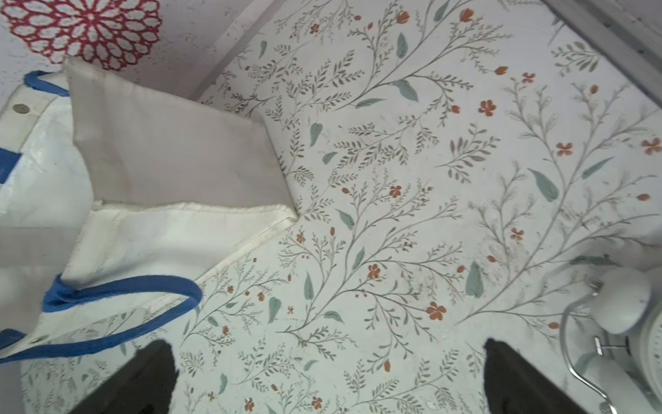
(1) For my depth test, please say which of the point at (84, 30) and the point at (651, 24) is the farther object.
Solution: the point at (84, 30)
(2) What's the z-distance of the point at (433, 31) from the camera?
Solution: 36.4 centimetres
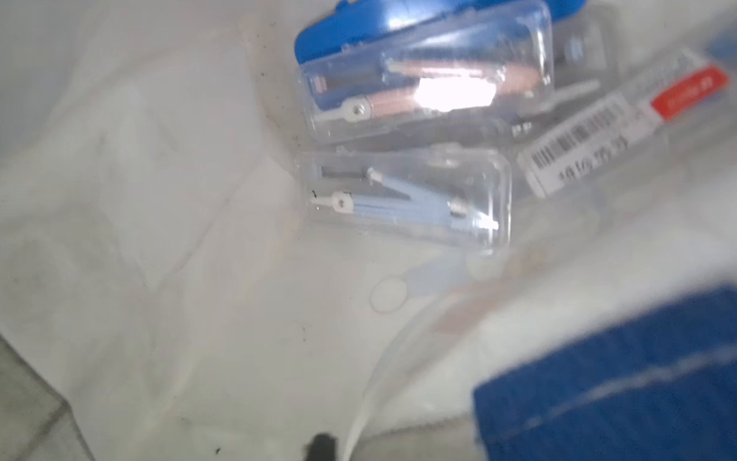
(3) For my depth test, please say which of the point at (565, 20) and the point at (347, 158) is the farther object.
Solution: the point at (347, 158)
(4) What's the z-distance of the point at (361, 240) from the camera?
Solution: 25.7 centimetres
